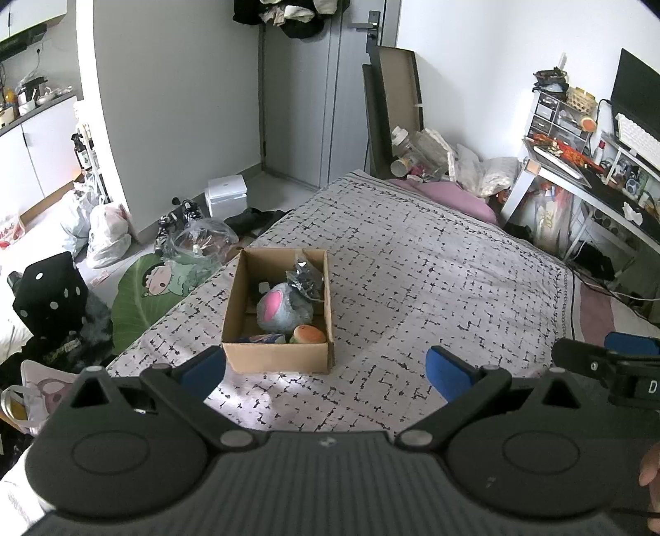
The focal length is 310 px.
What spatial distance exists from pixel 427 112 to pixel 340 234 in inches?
32.36

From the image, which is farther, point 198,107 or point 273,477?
point 198,107

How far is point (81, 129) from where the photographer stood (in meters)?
0.998

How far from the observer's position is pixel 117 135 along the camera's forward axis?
96.4 centimetres

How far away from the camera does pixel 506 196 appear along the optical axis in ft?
2.906

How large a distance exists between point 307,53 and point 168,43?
67.3 cm

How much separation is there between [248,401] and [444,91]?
1.257m

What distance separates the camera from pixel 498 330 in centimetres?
51.5

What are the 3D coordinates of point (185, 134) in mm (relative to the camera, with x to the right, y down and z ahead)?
(-684, -681, 1267)

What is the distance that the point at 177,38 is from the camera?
91.4 cm

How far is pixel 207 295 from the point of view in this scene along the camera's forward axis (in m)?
0.556

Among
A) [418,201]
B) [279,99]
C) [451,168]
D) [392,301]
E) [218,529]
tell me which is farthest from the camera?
[279,99]

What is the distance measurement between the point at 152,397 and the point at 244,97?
1750 millimetres

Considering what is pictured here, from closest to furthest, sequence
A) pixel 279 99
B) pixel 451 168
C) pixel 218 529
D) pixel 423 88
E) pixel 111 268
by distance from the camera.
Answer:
pixel 218 529, pixel 451 168, pixel 423 88, pixel 111 268, pixel 279 99

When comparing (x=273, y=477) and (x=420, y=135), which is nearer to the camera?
(x=273, y=477)

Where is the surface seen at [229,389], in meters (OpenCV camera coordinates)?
(-0.148, 0.175, 0.433)

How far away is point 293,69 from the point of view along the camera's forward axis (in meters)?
1.321

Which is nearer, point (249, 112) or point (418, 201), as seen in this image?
point (418, 201)

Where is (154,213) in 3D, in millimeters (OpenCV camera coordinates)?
(-853, -304, 1330)

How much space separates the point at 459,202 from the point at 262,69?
4.333 feet

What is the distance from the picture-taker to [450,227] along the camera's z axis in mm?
745

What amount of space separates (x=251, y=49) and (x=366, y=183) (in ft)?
3.748

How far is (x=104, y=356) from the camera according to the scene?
34.25 inches
